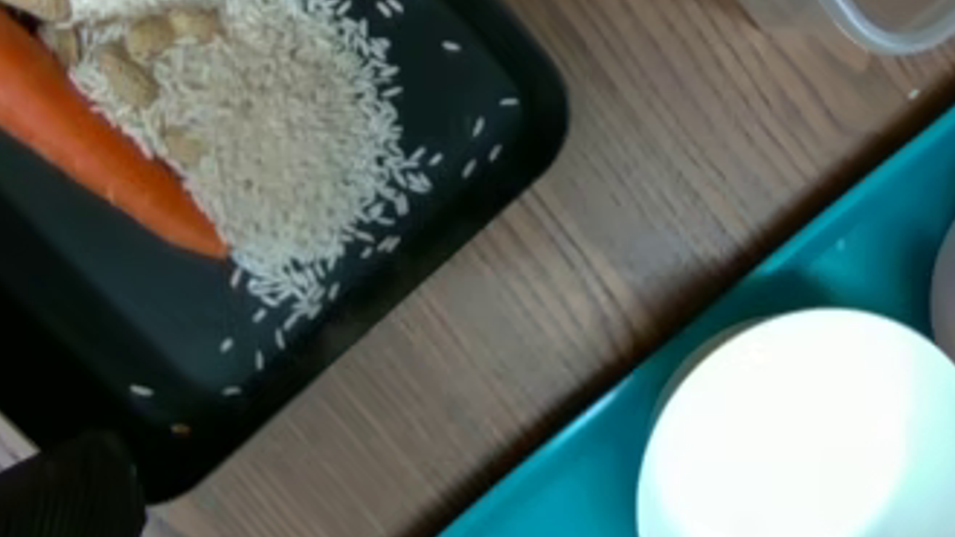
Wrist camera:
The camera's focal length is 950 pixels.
To reach the cup, which vertical direction in the picture must the black tray at [74, 312] travel? Answer: down
Along the horizontal axis of the image, is the black tray at [74, 312] left or right of the cup? Answer: left
So if the arm pushes the gripper 10in forward, do the fingertips end up past the black tray at [74, 312] or not? Answer: Yes.
